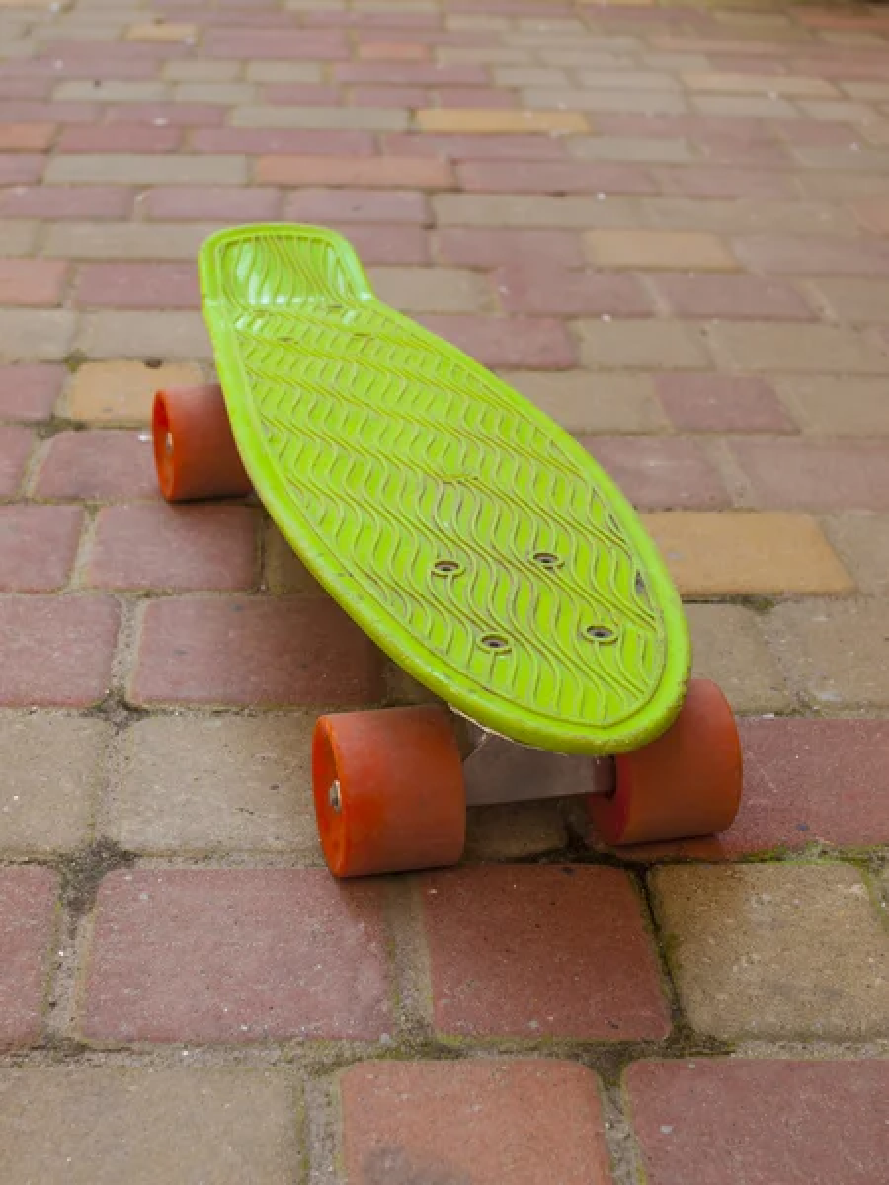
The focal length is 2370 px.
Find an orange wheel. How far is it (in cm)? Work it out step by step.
Location: (388, 790)
Edges: (382, 711), (396, 871)
Size in pixels = sqrt((396 - 382)**2 + (871 - 711)**2) = 161 px
Real size ~ 6.2 cm
Depth = focal length * real size / size in pixels = 2370 * 6.2 / 161 = 91.3 cm
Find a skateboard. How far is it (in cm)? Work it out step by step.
Location: (449, 563)
Edges: (212, 237), (645, 836)
Size in pixels = sqrt((645 - 212)**2 + (836 - 237)**2) = 739 px
Real size ~ 30.6 cm
Depth = focal length * real size / size in pixels = 2370 * 30.6 / 739 = 98.1 cm
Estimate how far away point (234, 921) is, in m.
0.91
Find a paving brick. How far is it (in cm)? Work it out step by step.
Location: (238, 956)
Edges: (91, 956), (384, 956)
Size in pixels = 384 - 91 = 293 px
Real size ~ 11.0 cm
Depth = focal length * real size / size in pixels = 2370 * 11.0 / 293 = 89.0 cm
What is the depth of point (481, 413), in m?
1.11
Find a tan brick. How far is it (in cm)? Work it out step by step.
Location: (216, 787)
Edges: (113, 792), (311, 783)
Size in pixels = sqrt((311 - 113)**2 + (792 - 783)**2) = 198 px
Real size ~ 8.1 cm
Depth = focal length * real size / size in pixels = 2370 * 8.1 / 198 = 97.0 cm
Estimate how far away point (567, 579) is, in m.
0.97
